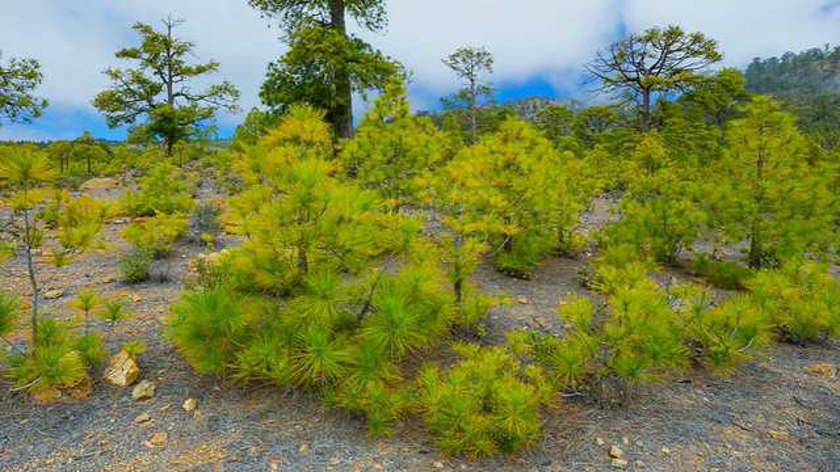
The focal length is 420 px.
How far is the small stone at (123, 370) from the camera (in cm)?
266.2
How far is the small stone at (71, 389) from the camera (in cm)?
253.1
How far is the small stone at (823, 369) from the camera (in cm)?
325.2
